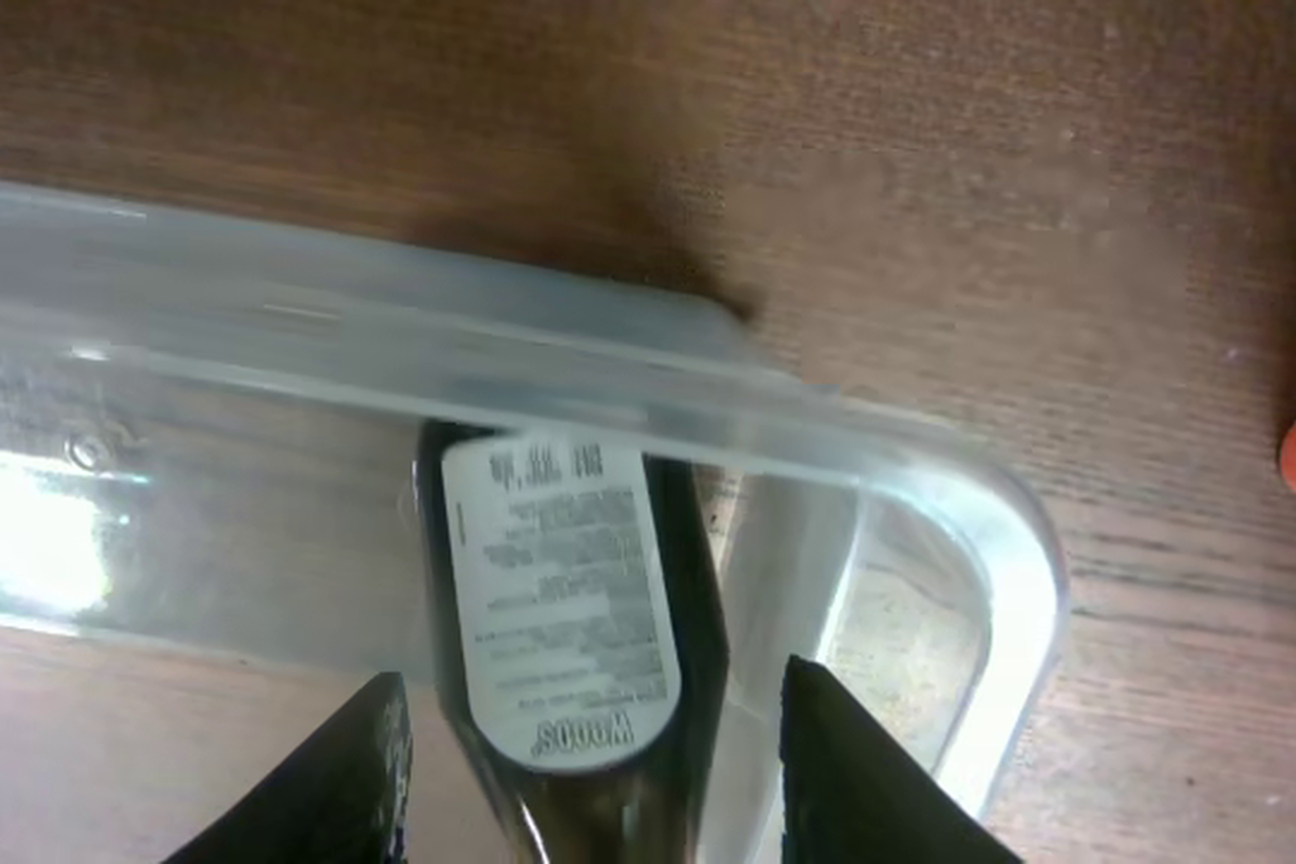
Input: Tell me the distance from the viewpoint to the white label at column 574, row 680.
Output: 125 millimetres
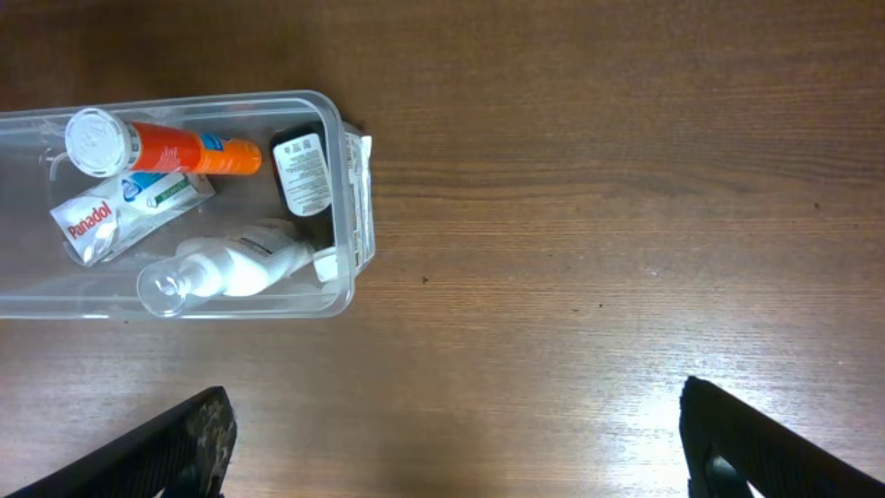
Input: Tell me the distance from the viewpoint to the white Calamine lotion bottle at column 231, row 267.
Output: 268 millimetres
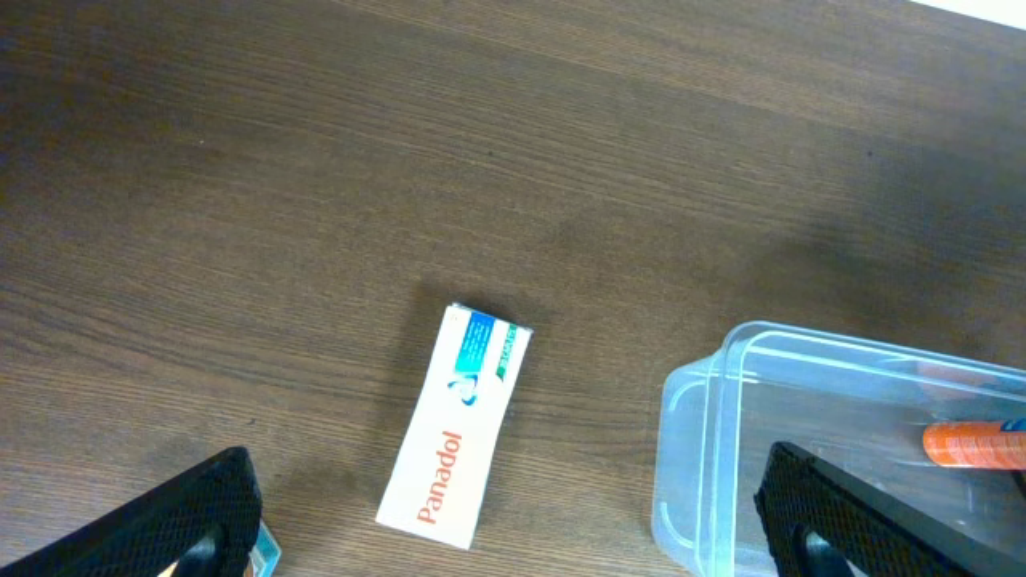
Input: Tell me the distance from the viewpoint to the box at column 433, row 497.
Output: 271 millimetres
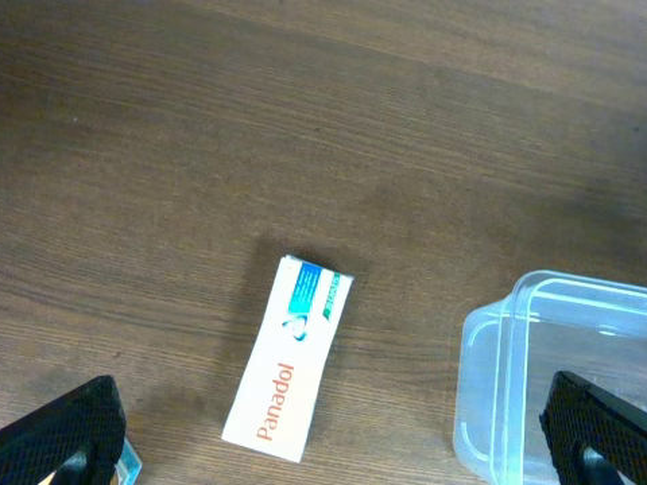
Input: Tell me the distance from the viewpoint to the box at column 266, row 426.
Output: 270 millimetres
